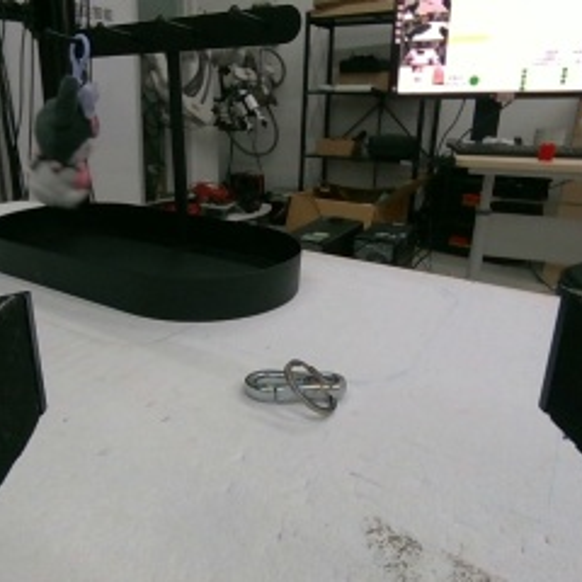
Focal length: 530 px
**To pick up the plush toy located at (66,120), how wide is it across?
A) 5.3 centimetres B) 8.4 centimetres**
A

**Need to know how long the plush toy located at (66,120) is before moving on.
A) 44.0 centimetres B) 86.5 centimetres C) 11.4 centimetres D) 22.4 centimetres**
C

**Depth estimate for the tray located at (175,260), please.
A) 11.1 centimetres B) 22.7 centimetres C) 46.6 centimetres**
C

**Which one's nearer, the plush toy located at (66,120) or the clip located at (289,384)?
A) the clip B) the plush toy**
A

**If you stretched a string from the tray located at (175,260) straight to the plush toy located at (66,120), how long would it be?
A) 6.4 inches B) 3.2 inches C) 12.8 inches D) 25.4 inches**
A

